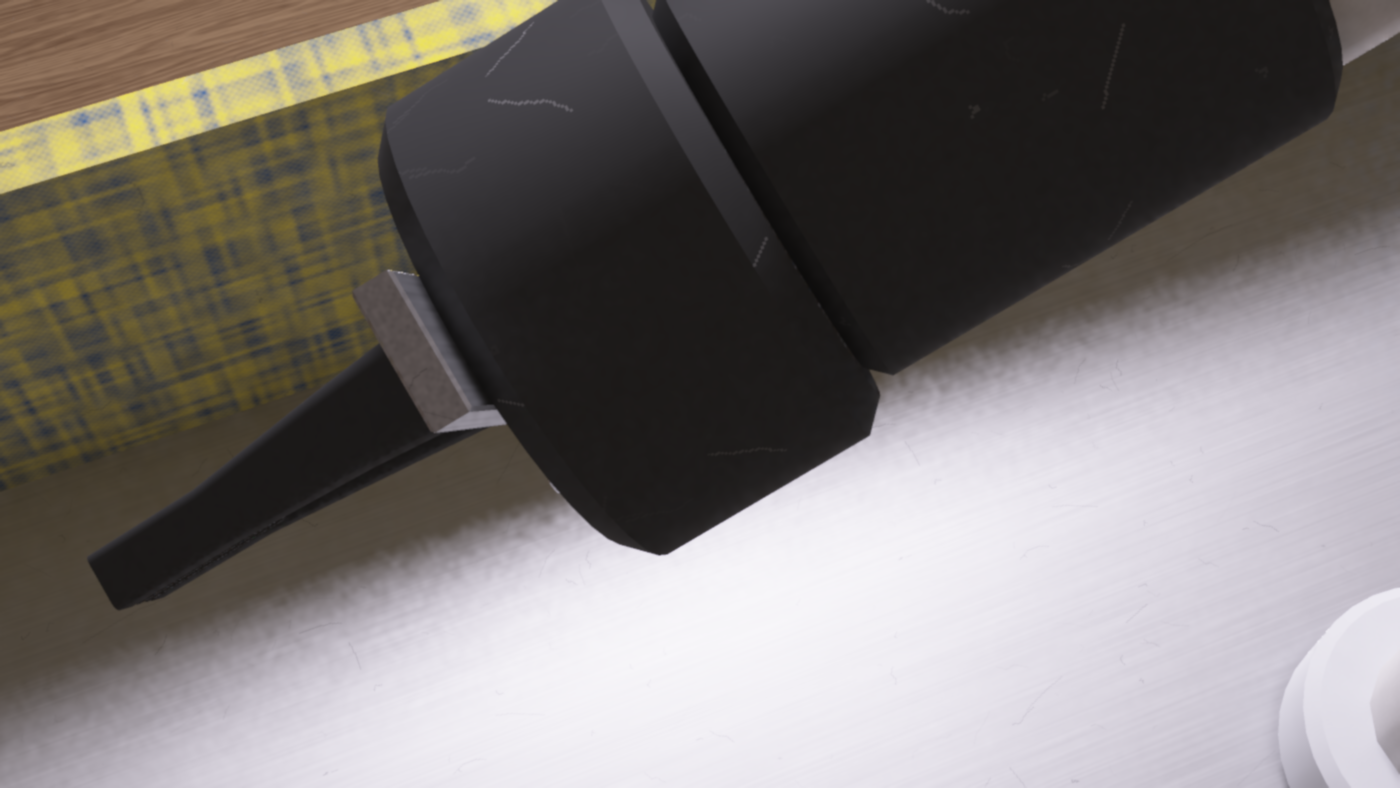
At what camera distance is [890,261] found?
251mm

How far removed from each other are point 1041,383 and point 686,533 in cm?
43.0

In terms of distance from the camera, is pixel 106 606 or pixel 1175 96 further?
pixel 106 606

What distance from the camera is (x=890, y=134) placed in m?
0.244

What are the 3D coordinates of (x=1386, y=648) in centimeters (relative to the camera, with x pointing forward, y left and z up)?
(60.2, -21.2, -7.9)

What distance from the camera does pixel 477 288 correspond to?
0.803 feet

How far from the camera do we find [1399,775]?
1.914 feet

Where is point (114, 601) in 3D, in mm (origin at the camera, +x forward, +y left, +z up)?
(281, 84, -30)

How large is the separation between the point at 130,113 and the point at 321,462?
0.999ft

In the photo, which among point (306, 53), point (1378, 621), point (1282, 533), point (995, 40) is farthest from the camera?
point (1282, 533)

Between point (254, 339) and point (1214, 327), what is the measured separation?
13.14 inches

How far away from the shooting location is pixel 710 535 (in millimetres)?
653

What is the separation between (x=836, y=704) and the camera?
626 millimetres

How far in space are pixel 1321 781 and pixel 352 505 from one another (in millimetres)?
322

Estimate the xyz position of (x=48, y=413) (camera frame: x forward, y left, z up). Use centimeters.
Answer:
(62.6, 20.9, -0.6)

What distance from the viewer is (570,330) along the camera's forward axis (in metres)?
0.244

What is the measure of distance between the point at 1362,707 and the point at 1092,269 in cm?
18.9

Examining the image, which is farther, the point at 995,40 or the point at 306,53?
the point at 306,53

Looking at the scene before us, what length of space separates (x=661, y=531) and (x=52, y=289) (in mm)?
361

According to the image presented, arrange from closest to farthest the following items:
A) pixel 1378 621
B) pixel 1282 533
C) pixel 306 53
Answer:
pixel 306 53, pixel 1378 621, pixel 1282 533

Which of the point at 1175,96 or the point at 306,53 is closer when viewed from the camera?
the point at 1175,96

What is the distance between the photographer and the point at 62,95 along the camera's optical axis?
1604mm

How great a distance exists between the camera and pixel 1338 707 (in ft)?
1.945
